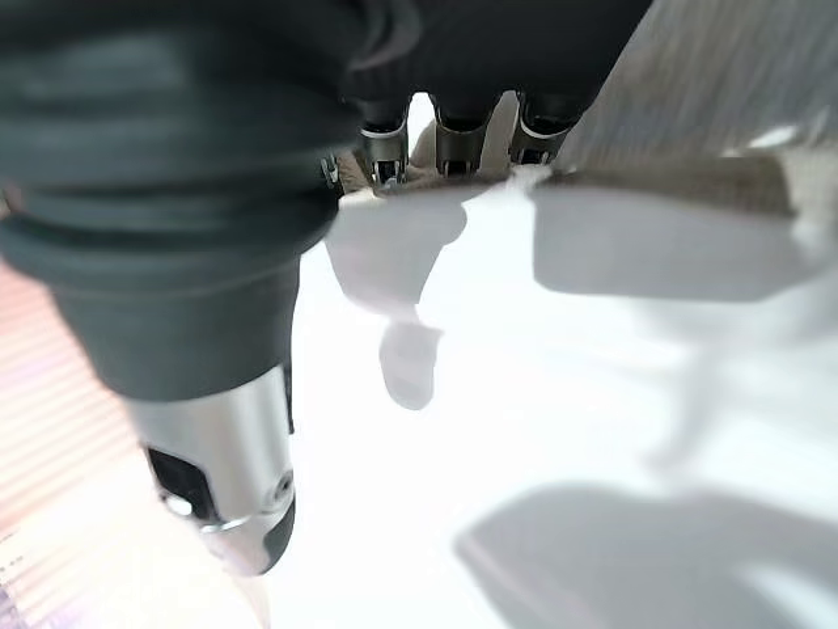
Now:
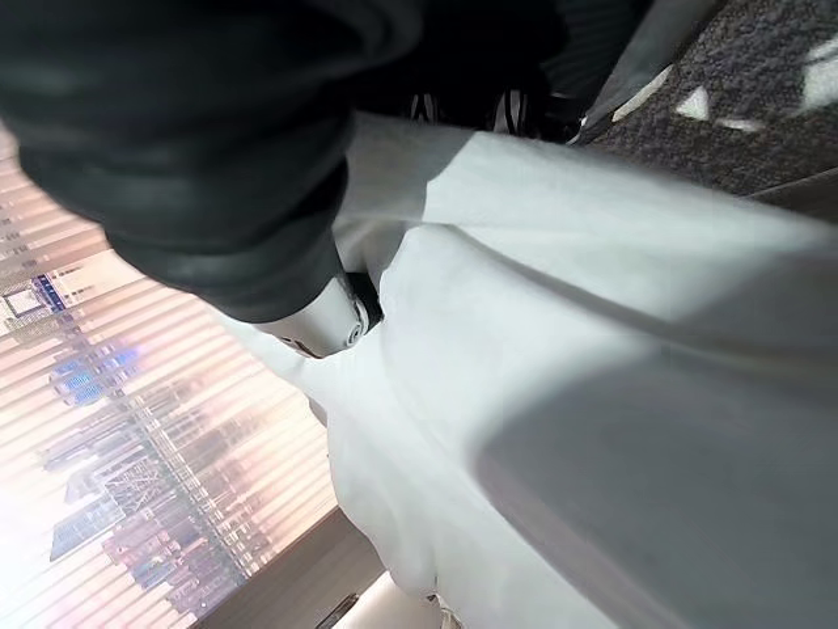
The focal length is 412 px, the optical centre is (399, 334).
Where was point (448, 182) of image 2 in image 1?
moved
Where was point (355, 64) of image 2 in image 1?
on the gripper
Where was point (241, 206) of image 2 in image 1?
on the gripper
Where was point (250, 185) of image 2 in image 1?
on the gripper
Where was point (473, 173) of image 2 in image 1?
moved
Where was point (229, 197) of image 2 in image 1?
on the gripper
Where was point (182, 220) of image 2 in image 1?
on the gripper
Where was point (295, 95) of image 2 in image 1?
on the gripper
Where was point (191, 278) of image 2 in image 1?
on the gripper
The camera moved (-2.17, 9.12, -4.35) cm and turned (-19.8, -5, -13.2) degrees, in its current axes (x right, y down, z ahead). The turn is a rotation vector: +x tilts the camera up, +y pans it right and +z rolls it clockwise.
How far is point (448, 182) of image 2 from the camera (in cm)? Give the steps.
Same point in image 1: it moved, so can't triangulate
Depth by eye ≈ 7.9 cm
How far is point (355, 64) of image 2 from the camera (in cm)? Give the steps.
Same point in image 1: it moves with the camera, so can't triangulate
Depth by eye ≈ 5.9 cm
